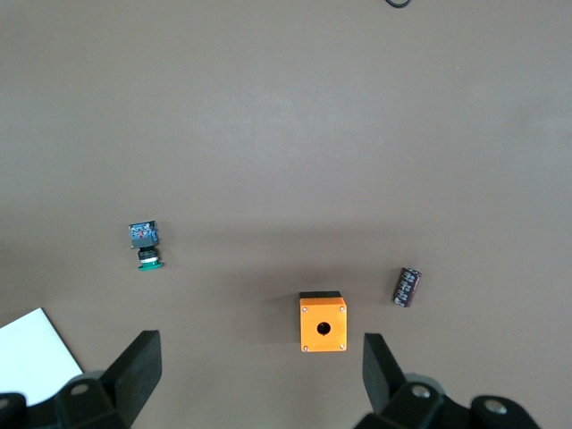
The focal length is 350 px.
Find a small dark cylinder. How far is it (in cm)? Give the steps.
Location: (407, 286)
Opposite edges: (399, 305), (412, 269)
Size in pixels = sqrt((412 - 399)**2 + (305 - 269)**2) = 38 px
Real size ~ 6.4 cm
Distance = focal length * real size / size in pixels = 350 * 6.4 / 38 = 58.9 cm
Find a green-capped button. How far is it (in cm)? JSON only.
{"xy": [144, 246], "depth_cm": 56.0}
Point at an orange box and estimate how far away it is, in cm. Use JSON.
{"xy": [323, 323], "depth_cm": 56.2}
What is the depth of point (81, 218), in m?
0.581
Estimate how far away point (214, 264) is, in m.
0.594
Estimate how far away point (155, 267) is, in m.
0.570
